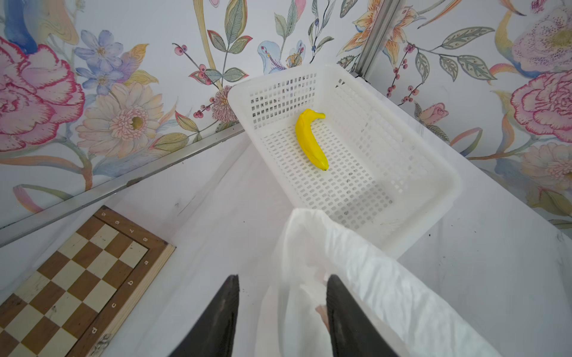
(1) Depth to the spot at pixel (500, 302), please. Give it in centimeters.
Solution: 33.1 cm
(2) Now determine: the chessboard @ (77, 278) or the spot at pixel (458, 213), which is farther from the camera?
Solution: The spot at pixel (458, 213)
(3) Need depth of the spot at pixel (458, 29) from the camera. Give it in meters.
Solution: 0.461 m
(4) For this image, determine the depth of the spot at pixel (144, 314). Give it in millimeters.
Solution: 267 mm
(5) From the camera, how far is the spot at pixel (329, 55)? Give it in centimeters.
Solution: 55.8 cm
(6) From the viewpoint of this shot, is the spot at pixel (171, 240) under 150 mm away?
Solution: Nope
